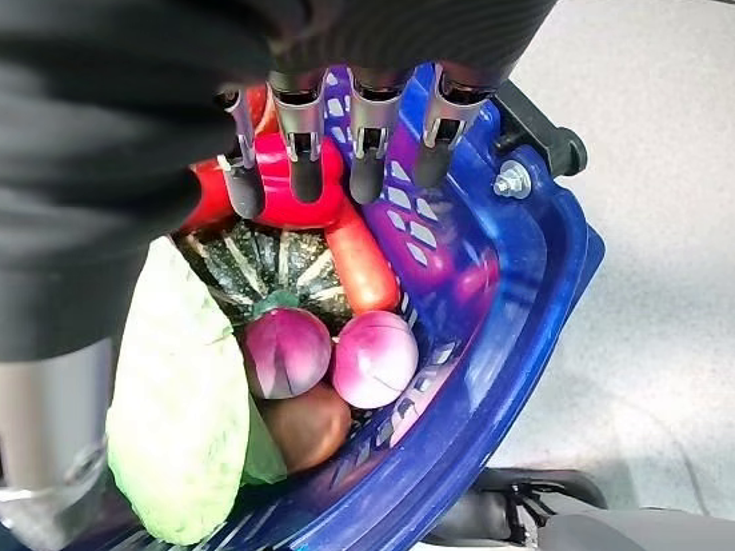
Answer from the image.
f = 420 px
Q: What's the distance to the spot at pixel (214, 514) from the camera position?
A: 20.7 cm
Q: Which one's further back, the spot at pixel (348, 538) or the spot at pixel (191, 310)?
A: the spot at pixel (191, 310)
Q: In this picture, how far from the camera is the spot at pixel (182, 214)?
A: 5.9 cm
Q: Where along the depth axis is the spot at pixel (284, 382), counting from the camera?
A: 26.2 cm
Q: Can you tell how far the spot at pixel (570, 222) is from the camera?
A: 16.7 cm
